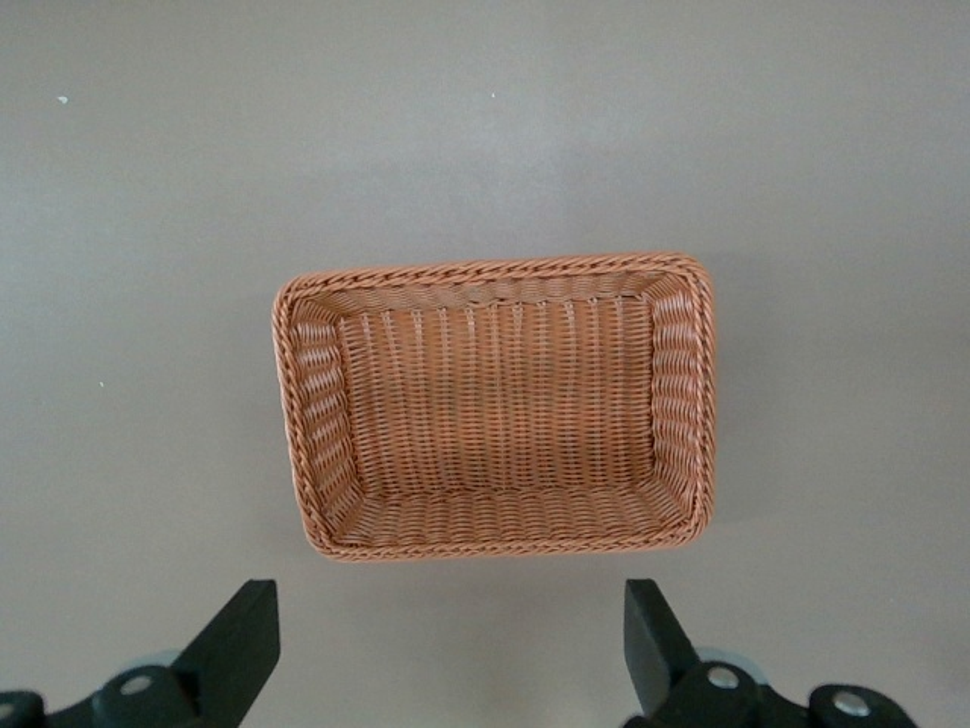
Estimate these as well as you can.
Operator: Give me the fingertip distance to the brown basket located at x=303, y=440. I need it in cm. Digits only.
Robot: 34.0
